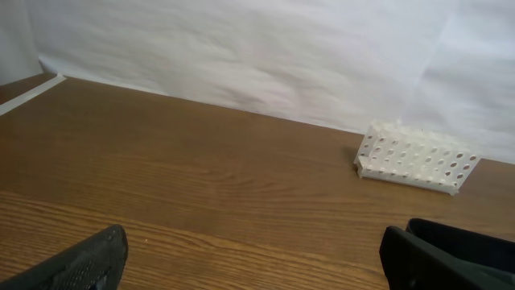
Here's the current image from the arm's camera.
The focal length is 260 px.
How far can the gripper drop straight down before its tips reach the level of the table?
0.178 m
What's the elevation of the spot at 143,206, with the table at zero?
0.000 m
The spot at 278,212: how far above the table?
0.000 m
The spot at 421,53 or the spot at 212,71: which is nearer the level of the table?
the spot at 212,71
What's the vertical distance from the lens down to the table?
0.257 m
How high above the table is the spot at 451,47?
0.225 m
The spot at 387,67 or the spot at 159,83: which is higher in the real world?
the spot at 387,67
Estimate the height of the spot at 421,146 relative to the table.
0.079 m
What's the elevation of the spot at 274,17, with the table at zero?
0.220 m
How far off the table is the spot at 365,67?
0.156 m
